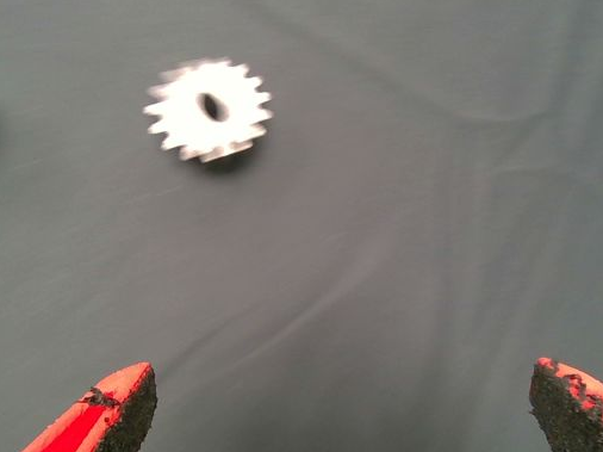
1. From this photo, how wide is the grey steel toothed gear @ (211, 112) (cm)? Number only.
5.4
